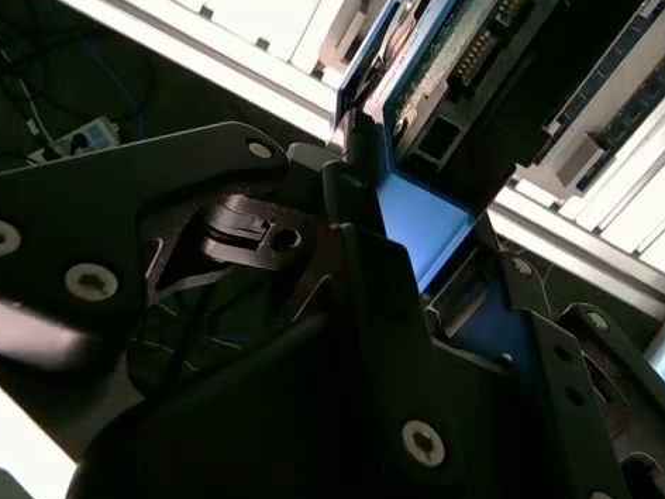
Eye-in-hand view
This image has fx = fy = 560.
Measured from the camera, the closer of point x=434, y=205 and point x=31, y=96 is point x=434, y=205.
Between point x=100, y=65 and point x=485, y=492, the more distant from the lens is point x=100, y=65.
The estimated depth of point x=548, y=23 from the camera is 105 mm.
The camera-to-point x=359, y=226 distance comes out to 97 mm.
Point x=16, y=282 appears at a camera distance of 65 mm.
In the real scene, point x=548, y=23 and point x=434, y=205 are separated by 44 mm, point to point.
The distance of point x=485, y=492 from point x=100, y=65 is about 1328 mm.
